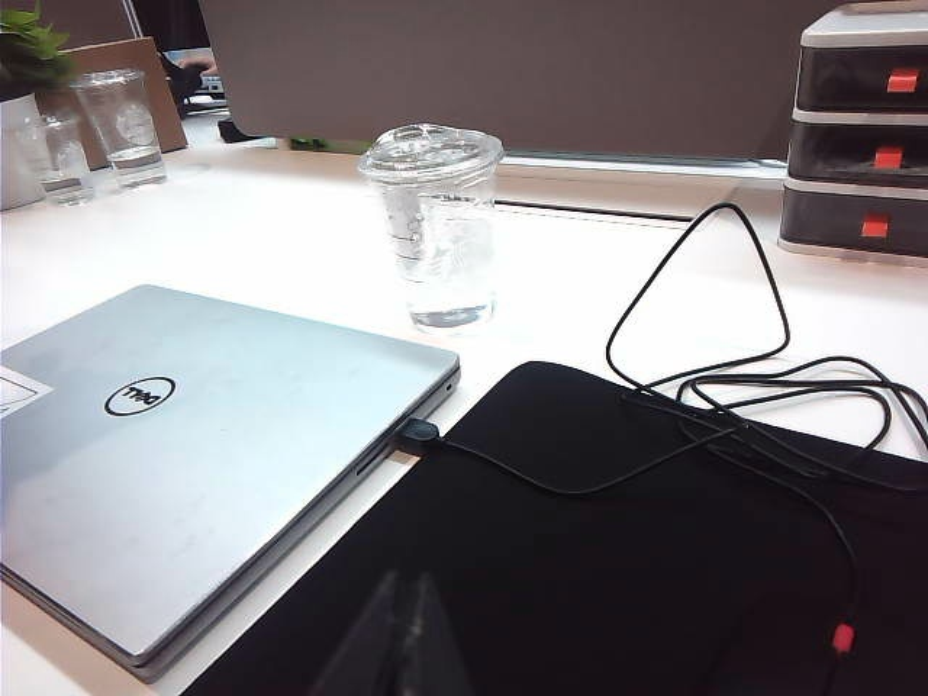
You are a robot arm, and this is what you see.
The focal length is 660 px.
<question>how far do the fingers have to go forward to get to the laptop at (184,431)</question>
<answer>Estimated 22.0 cm.</answer>
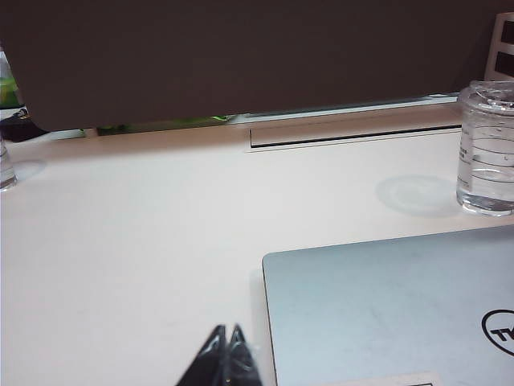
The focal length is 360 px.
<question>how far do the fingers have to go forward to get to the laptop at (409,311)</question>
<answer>Estimated 12.5 cm.</answer>
